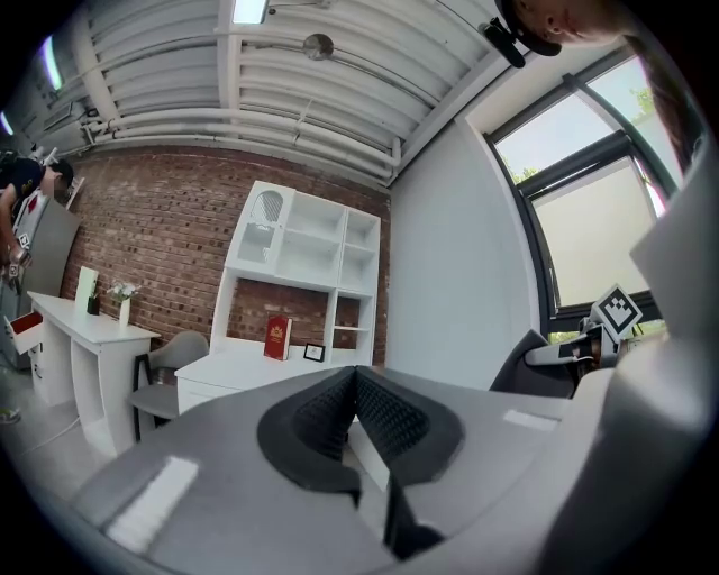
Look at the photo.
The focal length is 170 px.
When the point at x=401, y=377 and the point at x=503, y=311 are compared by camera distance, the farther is the point at x=503, y=311.
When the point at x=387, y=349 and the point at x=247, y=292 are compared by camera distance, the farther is the point at x=387, y=349.
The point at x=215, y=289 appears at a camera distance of 1025 millimeters.
